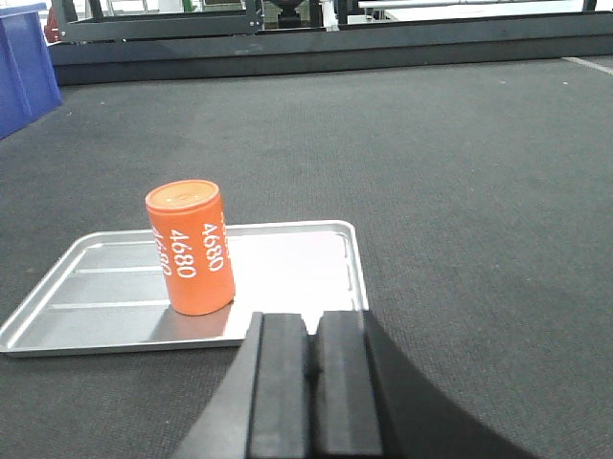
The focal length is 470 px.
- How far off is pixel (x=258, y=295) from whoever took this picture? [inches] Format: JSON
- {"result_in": 13.3}
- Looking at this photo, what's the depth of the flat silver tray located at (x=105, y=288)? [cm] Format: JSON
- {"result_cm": 35.7}
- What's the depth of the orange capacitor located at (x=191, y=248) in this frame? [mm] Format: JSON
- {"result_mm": 300}
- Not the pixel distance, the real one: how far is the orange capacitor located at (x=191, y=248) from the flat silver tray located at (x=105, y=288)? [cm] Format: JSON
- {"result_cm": 10.1}
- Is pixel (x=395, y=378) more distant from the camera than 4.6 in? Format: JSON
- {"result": false}
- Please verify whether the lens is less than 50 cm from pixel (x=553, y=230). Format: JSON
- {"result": true}
